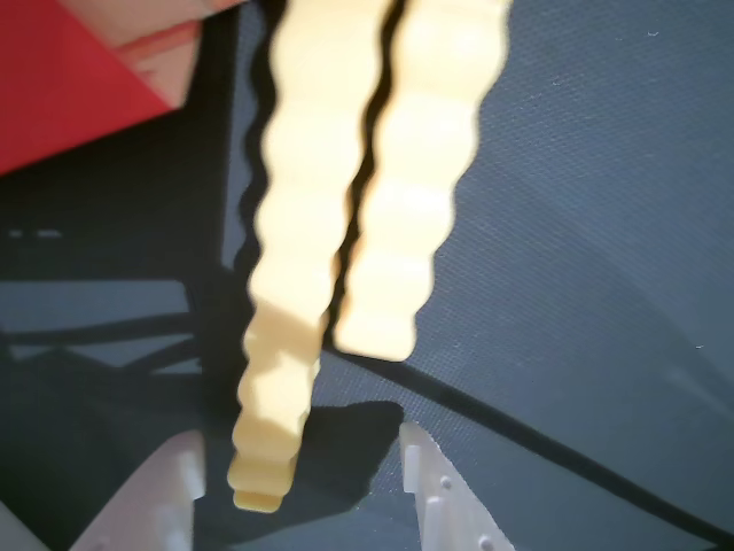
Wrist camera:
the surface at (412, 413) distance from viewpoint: 5.2 in
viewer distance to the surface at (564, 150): 3.8 in
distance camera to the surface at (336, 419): 5.3 in
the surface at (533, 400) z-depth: 4.9 in
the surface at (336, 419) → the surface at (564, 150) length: 4.0 in
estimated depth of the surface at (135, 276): 4.7 in
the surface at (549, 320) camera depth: 4.5 in
